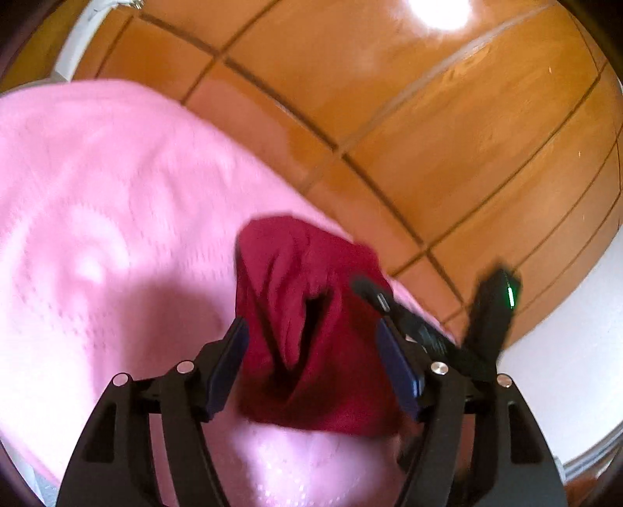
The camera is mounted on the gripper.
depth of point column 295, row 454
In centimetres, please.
The depth is 14.1 centimetres.

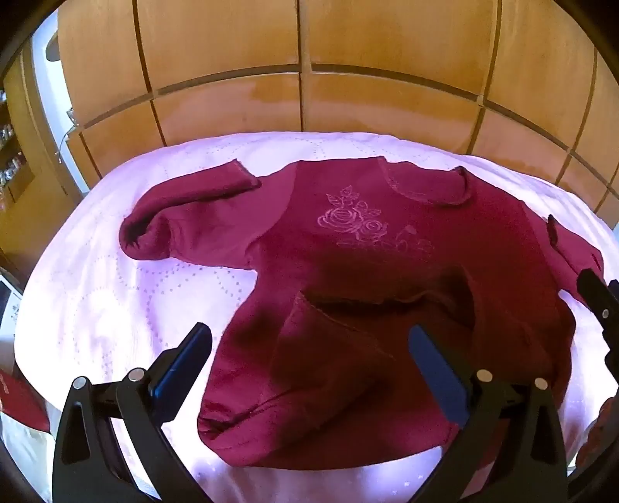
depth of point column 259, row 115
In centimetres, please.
The depth is 49.8 centimetres.

